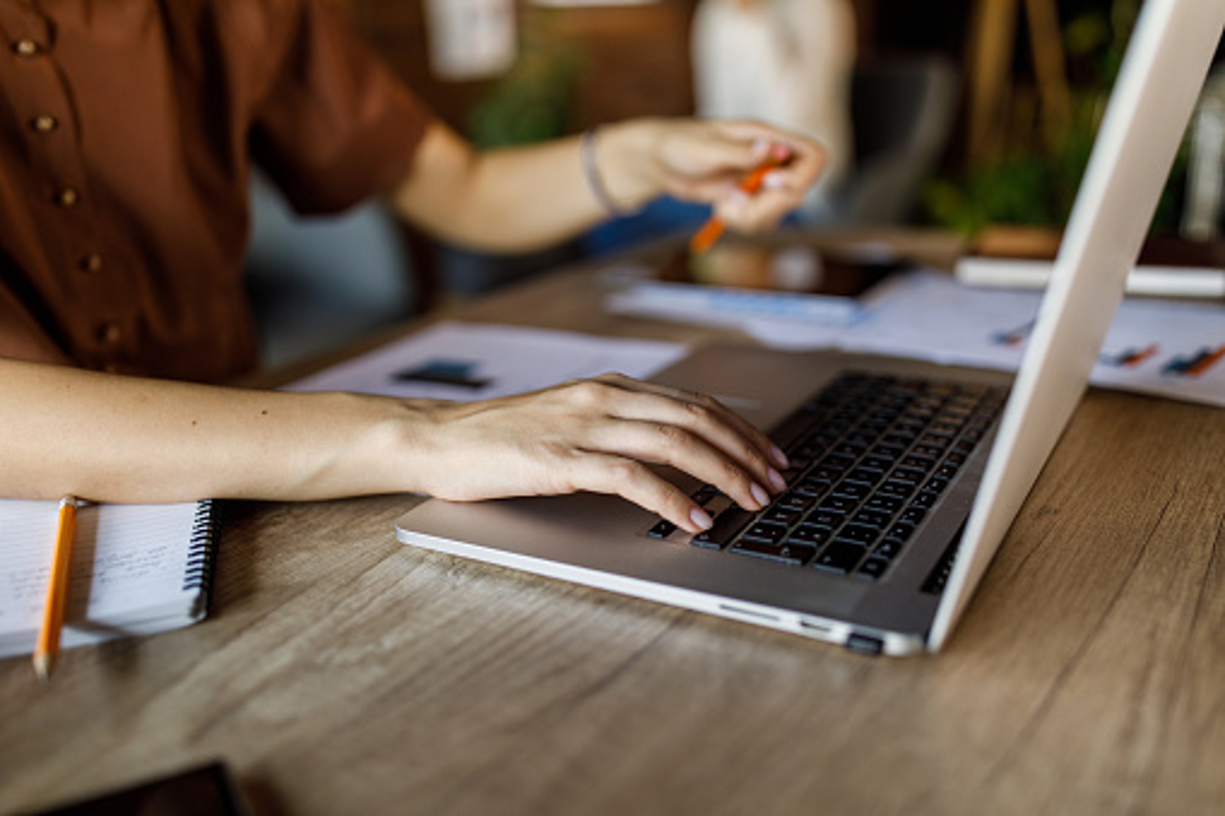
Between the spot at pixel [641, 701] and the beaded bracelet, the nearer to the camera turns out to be the spot at pixel [641, 701].
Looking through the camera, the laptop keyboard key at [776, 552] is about 27.6 inches away.
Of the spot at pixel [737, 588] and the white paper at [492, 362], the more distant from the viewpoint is the white paper at [492, 362].
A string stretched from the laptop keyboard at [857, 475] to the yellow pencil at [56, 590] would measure 14.5 inches.
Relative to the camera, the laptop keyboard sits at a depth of 30.8 inches.
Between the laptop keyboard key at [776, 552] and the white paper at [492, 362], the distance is 15.3 inches.
